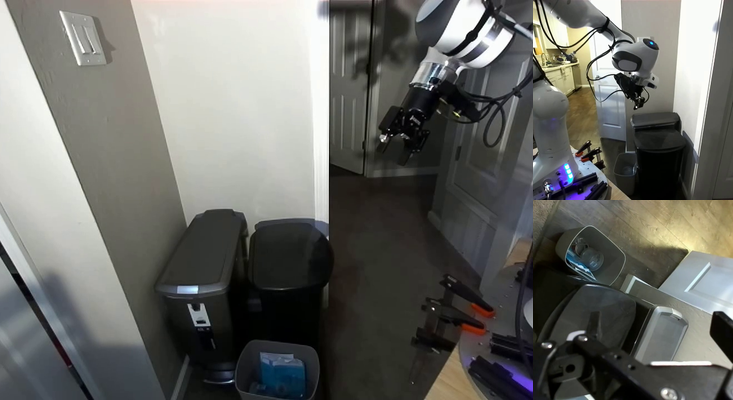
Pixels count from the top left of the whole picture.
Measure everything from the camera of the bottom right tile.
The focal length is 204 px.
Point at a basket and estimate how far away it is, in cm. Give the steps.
Location: (611, 259)
Edge pixels: (564, 232), (617, 278)
Size in pixels = sqrt((617 - 564)^2 + (278 - 232)^2) = 70 px
Actual size: about 33.8 cm
Distance = focal length * actual size / size in pixels = 204 * 33.8 / 70 = 98.5 cm
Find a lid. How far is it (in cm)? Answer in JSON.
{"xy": [610, 302], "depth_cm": 65.3}
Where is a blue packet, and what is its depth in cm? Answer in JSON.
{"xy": [578, 264], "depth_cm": 96.6}
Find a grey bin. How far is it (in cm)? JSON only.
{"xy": [665, 336], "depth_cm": 83.6}
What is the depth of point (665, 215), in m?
1.358
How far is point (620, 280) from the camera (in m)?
1.340
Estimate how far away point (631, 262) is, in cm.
134.9
